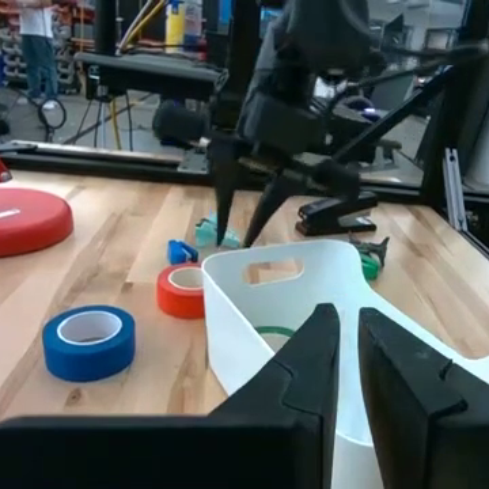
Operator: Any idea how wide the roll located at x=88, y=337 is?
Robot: The breadth of the roll located at x=88, y=337 is about 6.2 cm.
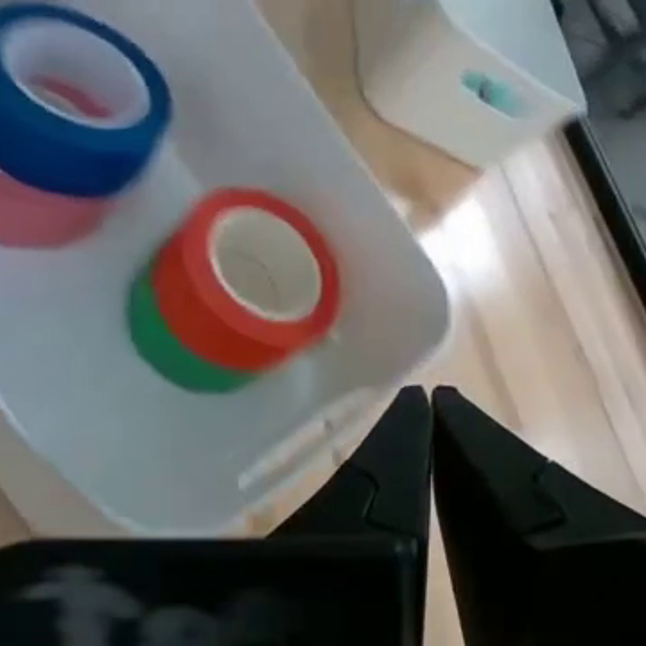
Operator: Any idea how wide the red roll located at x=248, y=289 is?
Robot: The breadth of the red roll located at x=248, y=289 is about 5.7 cm.
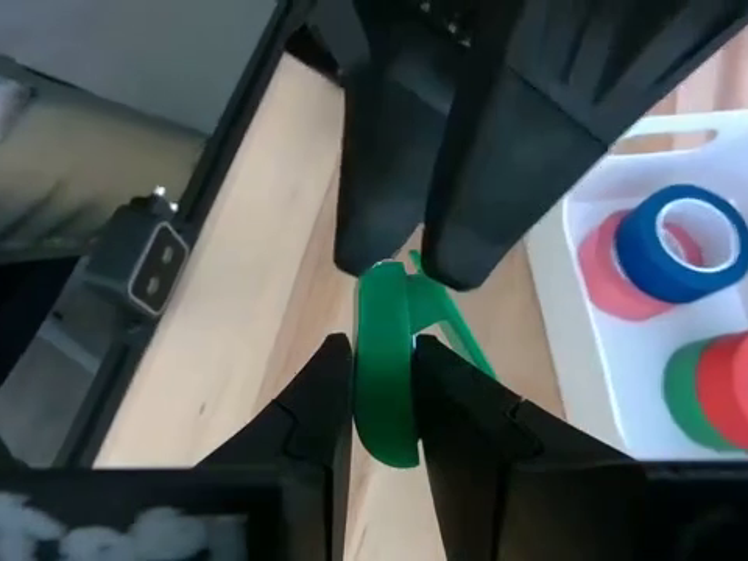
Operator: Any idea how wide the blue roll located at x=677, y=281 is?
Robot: The breadth of the blue roll located at x=677, y=281 is about 6.5 cm.
